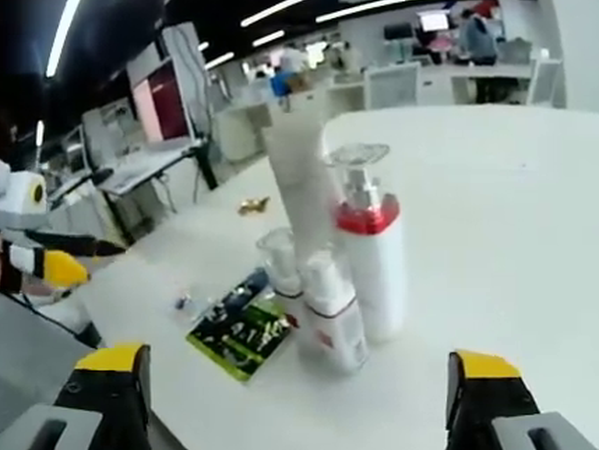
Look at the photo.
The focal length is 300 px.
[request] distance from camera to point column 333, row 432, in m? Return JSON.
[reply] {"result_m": 0.180}
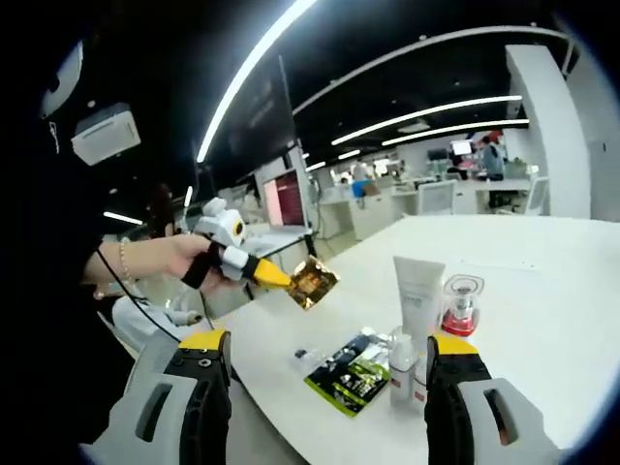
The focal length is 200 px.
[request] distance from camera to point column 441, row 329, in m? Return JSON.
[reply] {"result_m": 0.167}
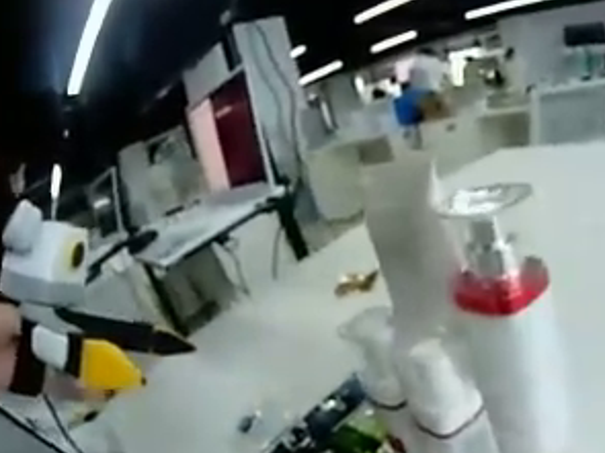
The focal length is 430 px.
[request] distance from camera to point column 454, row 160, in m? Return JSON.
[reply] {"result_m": 2.760}
